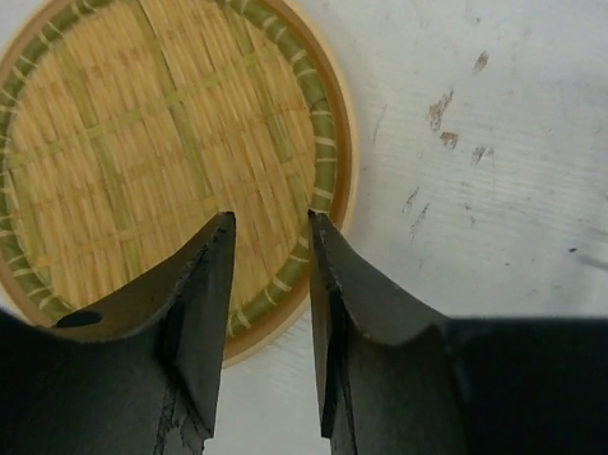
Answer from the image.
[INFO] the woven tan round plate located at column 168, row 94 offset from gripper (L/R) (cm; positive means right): -5
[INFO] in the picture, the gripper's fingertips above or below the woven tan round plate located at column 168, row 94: below
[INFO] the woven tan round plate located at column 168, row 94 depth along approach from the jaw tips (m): 0.10
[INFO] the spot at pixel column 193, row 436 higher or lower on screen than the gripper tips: lower
